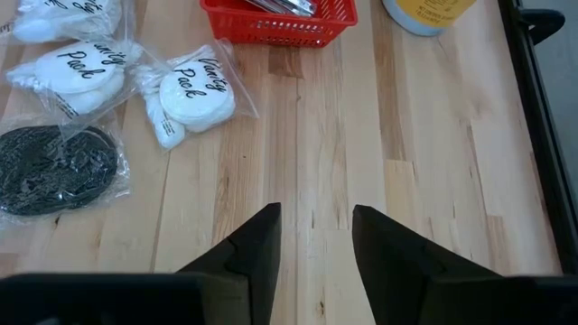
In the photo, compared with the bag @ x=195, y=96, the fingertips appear lower.
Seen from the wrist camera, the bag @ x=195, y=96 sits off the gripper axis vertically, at 0.021 metres up.
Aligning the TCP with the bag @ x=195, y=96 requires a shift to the left.
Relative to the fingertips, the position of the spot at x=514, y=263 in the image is lower.
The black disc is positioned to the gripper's left.
